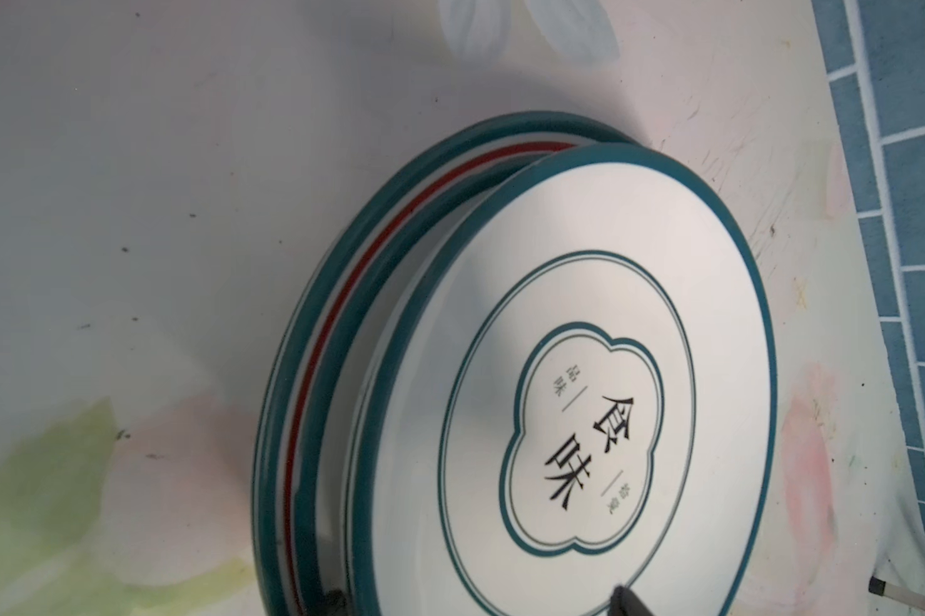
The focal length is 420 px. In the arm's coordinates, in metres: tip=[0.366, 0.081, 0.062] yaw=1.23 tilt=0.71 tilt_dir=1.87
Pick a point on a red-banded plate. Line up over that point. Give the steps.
Red-banded plate: at (338, 318)
Going straight down, the gripper lands at: (434, 554)
Error right in the picture ≈ -0.022 m
Error up in the picture ≈ 0.058 m
Picture right, in the arm's axes = (cos(yaw), sin(yaw)) = (cos(1.23), sin(1.23)) = (0.334, 0.942)
Picture up, in the arm's axes = (-sin(yaw), cos(yaw)) = (-0.942, 0.334)
Move = error right × picture right + error up × picture up = -0.022 × (0.334, 0.942) + 0.058 × (-0.942, 0.334) = (-0.062, -0.001) m
New position = tip + move = (0.366, 0.081) + (-0.062, -0.001) = (0.304, 0.080) m
Length of the move = √((-0.062)² + (-0.001)²) = 0.062 m
Already lined up (within 0.02 m)? 0.062 ≥ 0.02, so no
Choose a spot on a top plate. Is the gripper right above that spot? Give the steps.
Top plate: at (573, 410)
Going straight down, the gripper lands at: (434, 554)
Error right in the picture ≈ 0.059 m
Error up in the picture ≈ 0.028 m
Picture right, in the arm's axes = (cos(yaw), sin(yaw)) = (cos(1.23), sin(1.23)) = (0.334, 0.942)
Picture up, in the arm's axes = (-sin(yaw), cos(yaw)) = (-0.942, 0.334)
Move = error right × picture right + error up × picture up = 0.059 × (0.334, 0.942) + 0.028 × (-0.942, 0.334) = (-0.007, 0.065) m
New position = tip + move = (0.366, 0.081) + (-0.007, 0.065) = (0.359, 0.146) m
Length of the move = √((-0.007)² + 0.065²) = 0.065 m
Lined up (within 0.02 m)? 0.065 ≥ 0.02, so no
